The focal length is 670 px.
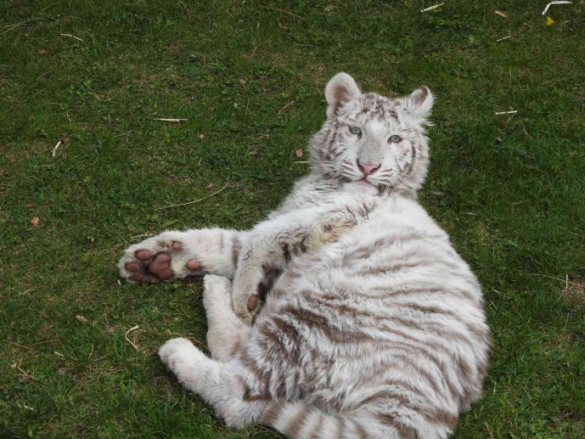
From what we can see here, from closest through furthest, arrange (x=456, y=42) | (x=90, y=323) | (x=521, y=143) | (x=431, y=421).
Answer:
(x=431, y=421) < (x=90, y=323) < (x=521, y=143) < (x=456, y=42)

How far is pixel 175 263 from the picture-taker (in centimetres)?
424

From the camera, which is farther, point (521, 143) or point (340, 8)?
point (340, 8)

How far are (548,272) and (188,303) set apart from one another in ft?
7.93

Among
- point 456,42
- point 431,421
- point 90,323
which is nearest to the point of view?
point 431,421

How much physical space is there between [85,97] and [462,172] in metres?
3.18

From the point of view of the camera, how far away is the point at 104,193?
4.82 metres

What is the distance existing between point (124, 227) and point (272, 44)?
2.63m

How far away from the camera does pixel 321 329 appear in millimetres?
3462

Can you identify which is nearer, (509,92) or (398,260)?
(398,260)

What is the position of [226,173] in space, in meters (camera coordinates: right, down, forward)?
(-0.52, -0.36, 5.20)

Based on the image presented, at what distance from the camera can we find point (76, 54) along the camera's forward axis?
19.6 feet

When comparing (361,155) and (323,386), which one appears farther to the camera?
(361,155)

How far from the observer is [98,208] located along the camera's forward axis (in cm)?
468

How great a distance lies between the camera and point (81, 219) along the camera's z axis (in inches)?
181

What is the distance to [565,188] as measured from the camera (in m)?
5.07

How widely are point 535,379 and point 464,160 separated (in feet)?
6.97

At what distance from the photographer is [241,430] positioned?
340 cm

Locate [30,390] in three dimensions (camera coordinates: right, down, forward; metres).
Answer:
(-1.39, 0.90, 3.51)

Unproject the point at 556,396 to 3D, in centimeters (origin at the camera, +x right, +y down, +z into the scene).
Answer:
(149, 100, 376)

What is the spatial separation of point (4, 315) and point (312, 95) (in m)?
3.22

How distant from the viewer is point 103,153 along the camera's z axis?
5152mm

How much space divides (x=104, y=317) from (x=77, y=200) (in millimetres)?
1117
